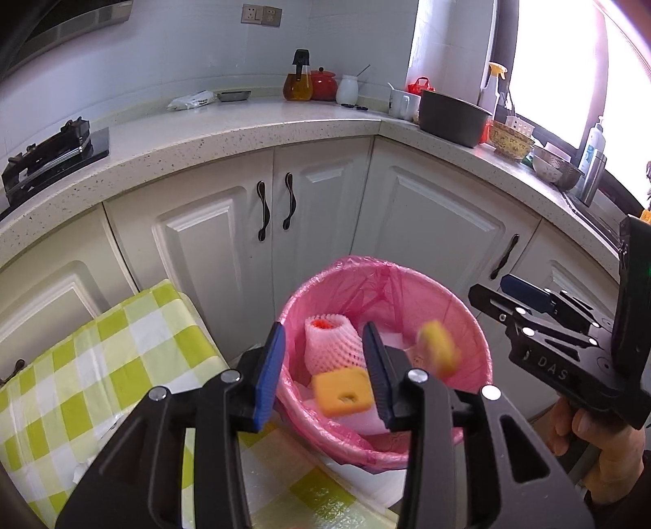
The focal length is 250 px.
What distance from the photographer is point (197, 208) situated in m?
0.359

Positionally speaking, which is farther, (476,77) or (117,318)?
(476,77)

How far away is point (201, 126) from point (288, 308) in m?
0.314

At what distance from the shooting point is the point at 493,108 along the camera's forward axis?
0.672 metres

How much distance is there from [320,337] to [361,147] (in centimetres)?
47.4

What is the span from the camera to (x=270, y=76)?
778 millimetres

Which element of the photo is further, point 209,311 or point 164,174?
point 209,311

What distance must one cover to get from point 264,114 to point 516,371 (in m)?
0.901

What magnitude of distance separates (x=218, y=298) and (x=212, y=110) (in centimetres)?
44.4

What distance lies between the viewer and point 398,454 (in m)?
0.151

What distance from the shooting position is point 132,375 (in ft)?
0.727

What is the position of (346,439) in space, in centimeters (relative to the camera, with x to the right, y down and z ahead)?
(1.7, 13.3, 16.2)

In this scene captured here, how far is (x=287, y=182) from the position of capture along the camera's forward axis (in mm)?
464

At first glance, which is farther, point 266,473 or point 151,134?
point 151,134

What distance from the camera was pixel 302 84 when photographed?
0.632 m

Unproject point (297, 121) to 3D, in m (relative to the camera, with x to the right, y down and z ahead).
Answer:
(-0.044, -0.241, 0.363)

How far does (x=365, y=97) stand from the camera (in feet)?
2.361
